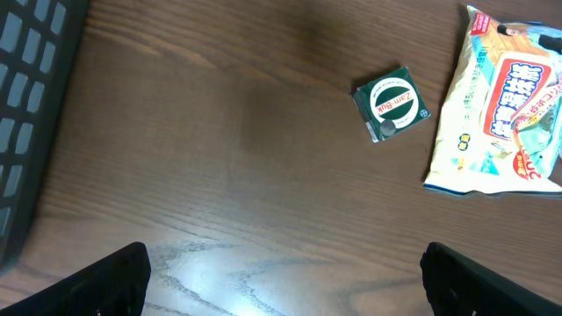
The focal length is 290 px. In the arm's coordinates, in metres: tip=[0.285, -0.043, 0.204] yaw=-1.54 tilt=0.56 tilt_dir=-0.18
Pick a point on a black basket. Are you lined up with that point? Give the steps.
Black basket: pixel (41, 23)
Spot straight below the gripper: (256, 208)
Error right in the image ≈ -0.179 m
Error up in the image ≈ 0.153 m
Image right, in the arm's axes = (cos(yaw), sin(yaw)) = (cos(-1.54), sin(-1.54)) = (0.031, -1.000)
Image up, in the arm's axes = (-sin(yaw), cos(yaw)) = (1.000, 0.031)
Move = error right · image right + error up · image up = -0.179 · (0.031, -1.000) + 0.153 · (1.000, 0.031) = (0.147, 0.184) m
Target = tip + move = (0.285, -0.043) + (0.147, 0.184) = (0.432, 0.141) m
Distance to move = √(0.147² + 0.184²) = 0.236 m
Lined up (within 0.02 m)? 0.236 ≥ 0.02, so no
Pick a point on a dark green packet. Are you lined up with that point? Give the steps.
Dark green packet: pixel (389, 101)
Spot straight below the gripper: (256, 208)
Error right in the image ≈ 0.137 m
Error up in the image ≈ 0.115 m
Image right, in the arm's axes = (cos(yaw), sin(yaw)) = (cos(-1.54), sin(-1.54)) = (0.031, -1.000)
Image up, in the arm's axes = (-sin(yaw), cos(yaw)) = (1.000, 0.031)
Move = error right · image right + error up · image up = 0.137 · (0.031, -1.000) + 0.115 · (1.000, 0.031) = (0.119, -0.133) m
Target = tip + move = (0.285, -0.043) + (0.119, -0.133) = (0.404, -0.176) m
Distance to move = √(0.119² + (-0.133)²) = 0.178 m
Lined up (within 0.02 m)? 0.178 ≥ 0.02, so no
